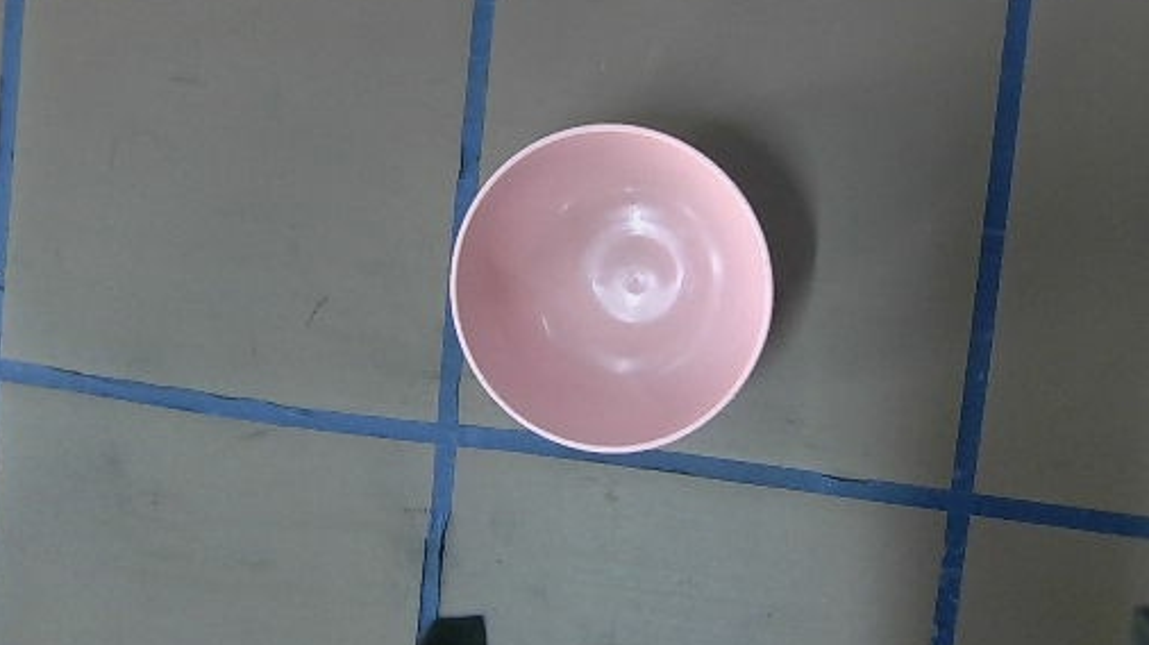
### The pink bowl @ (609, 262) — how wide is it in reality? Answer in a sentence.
It's about 13.3 centimeters across.

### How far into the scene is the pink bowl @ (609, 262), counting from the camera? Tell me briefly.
47.4 centimeters.

